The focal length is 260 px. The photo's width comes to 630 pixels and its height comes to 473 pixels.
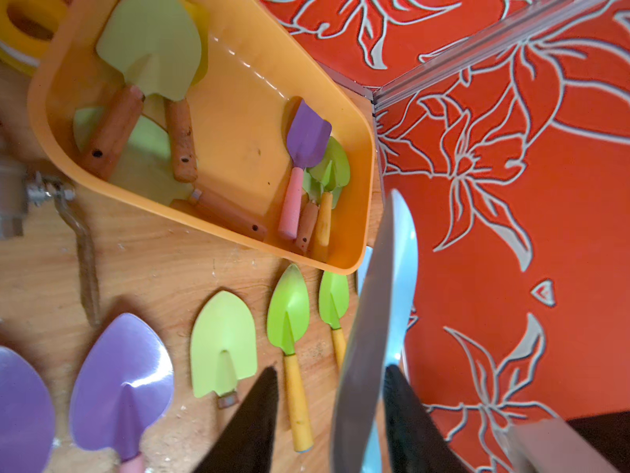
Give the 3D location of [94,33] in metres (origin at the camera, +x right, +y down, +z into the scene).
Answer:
(-0.182, -0.157, 0.224)

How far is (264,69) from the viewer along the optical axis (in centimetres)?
35.5

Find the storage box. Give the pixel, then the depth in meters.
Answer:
(240, 122), 0.341 meters

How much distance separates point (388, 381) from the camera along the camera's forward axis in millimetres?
84

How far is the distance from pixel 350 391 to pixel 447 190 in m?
0.56

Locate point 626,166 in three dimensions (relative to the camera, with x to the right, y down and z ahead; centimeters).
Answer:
(46.9, -9.9, 37.1)

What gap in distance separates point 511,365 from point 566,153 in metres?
0.38

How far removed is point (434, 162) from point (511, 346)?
1.244 ft

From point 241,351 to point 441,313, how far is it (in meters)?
0.47

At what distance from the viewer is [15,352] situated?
0.20 metres

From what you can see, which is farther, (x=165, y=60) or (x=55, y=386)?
(x=165, y=60)

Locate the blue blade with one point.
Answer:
(379, 306)

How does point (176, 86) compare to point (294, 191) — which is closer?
point (176, 86)

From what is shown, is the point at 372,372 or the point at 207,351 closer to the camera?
the point at 372,372

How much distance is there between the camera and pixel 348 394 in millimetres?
91

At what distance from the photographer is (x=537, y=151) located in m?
0.44

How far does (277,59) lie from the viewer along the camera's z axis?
0.34m

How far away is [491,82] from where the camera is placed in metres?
0.48

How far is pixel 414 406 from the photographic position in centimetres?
7.2
